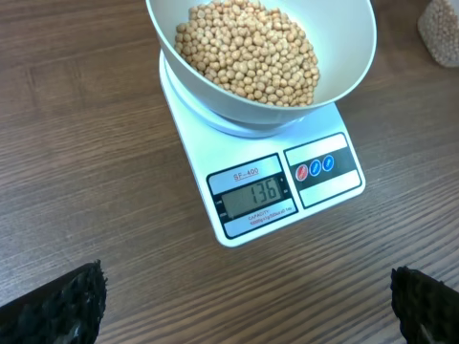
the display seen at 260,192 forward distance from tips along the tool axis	15.6 centimeters.
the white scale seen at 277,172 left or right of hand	Right.
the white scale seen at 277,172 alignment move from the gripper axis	Right 1.9 centimeters; down 4.5 centimeters.
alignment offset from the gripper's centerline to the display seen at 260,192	Right 0.4 centimeters; down 5.7 centimeters.
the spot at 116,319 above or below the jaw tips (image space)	Below.
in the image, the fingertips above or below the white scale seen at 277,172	Below.
